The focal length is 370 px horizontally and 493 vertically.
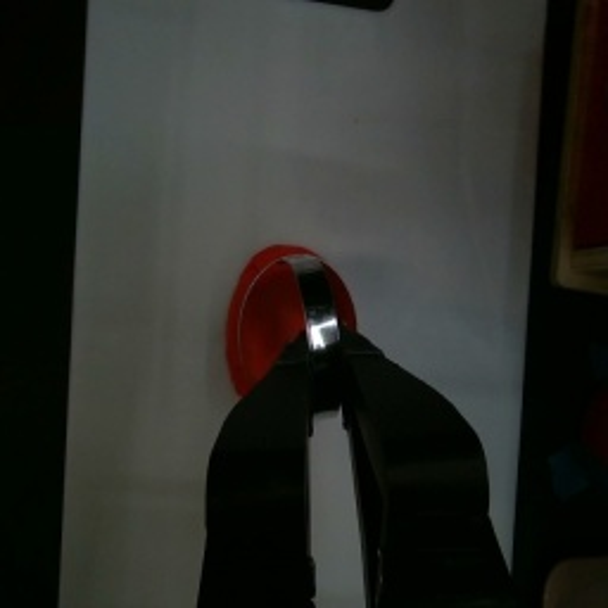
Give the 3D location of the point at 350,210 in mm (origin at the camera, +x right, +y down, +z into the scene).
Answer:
(29, -43, 224)

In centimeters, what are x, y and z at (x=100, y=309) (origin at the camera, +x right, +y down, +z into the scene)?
(-11.6, 0.2, 21.3)

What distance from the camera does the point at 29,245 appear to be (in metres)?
0.21

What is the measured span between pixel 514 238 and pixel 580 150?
2.43 inches

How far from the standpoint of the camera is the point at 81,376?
0.21m

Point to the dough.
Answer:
(262, 326)

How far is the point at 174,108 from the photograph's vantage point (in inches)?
8.54

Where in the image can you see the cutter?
(317, 314)

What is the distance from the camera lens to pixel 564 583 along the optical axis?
0.756 ft

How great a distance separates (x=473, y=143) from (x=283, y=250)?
0.425 feet

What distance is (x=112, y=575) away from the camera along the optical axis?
0.693 feet

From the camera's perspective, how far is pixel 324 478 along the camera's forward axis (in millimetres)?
222

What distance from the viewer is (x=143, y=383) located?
0.21 metres

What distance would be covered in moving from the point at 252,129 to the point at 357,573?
0.688ft

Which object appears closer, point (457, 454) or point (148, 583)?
point (457, 454)

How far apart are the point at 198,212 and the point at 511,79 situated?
20.6 centimetres

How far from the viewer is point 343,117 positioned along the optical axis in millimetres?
224

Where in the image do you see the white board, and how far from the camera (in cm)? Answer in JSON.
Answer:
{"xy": [167, 214], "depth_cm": 21.6}

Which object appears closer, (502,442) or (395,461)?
(395,461)

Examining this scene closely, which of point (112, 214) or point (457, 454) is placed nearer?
point (457, 454)
